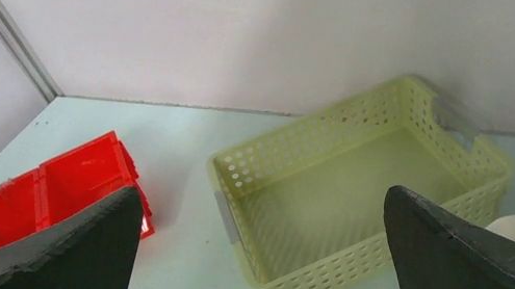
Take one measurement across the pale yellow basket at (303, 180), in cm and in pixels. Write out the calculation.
True span ≈ 29.2 cm
Edge pixels: (232, 242), (482, 135)
Span in the image = √((482 − 232)² + (242 − 135)²) = 272 px
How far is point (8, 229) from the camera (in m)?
0.651
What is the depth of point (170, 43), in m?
0.734
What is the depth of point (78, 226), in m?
0.105
